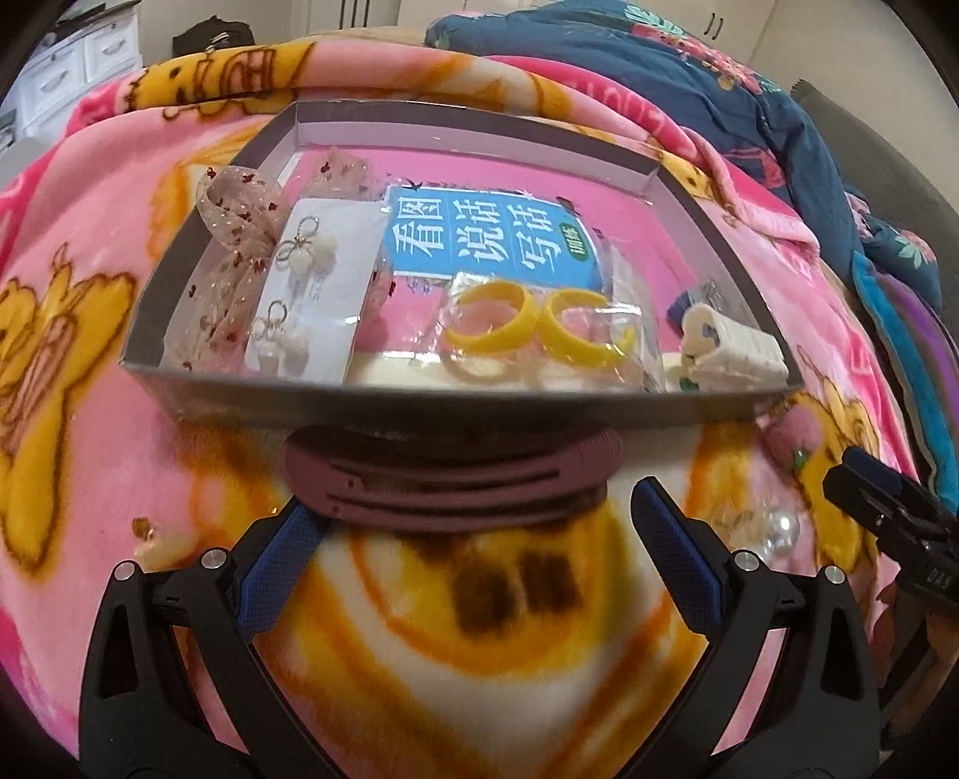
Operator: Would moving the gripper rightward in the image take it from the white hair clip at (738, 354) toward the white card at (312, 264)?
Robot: no
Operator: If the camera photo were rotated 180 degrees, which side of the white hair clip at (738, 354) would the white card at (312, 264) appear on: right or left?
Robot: right
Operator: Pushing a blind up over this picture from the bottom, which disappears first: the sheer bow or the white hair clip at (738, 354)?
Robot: the white hair clip
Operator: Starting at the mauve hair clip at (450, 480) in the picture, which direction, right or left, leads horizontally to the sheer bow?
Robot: left
